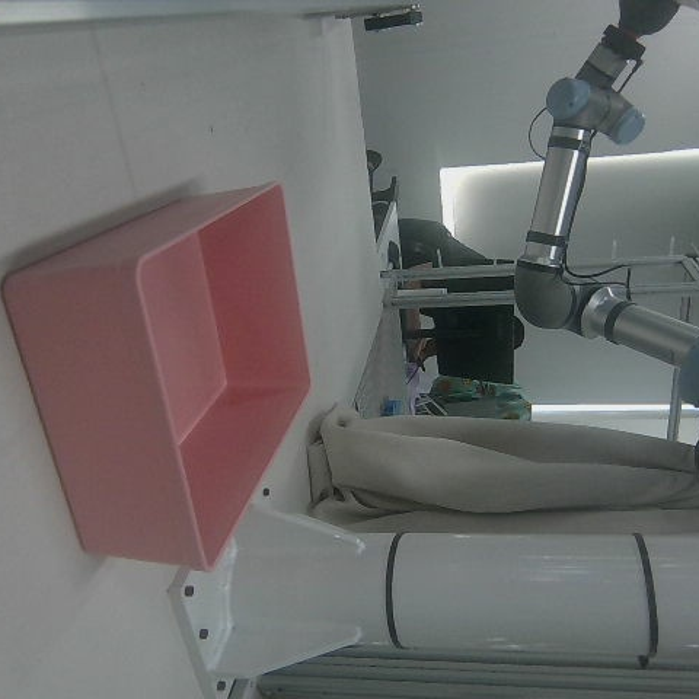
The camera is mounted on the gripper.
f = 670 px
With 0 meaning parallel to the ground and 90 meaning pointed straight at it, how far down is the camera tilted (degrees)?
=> 12 degrees.
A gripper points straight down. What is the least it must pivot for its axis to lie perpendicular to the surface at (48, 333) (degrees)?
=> 85 degrees.
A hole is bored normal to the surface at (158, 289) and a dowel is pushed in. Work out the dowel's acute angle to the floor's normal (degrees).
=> 1 degree.
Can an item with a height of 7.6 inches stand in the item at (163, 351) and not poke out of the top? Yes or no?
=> No.
